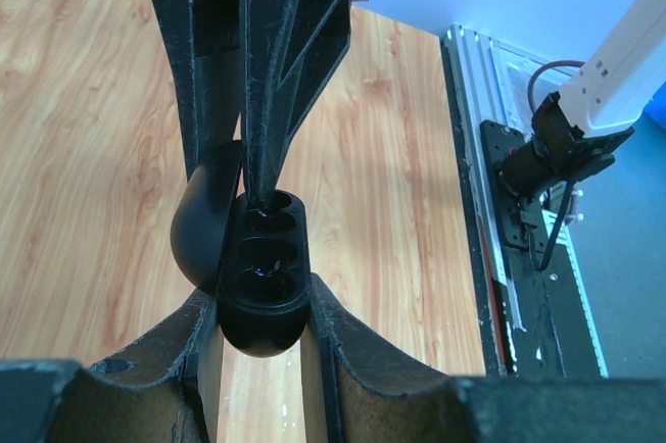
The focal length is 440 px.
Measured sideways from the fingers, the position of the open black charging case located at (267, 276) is 0.1 cm to the right.
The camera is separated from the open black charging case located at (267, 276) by 12.3 cm.
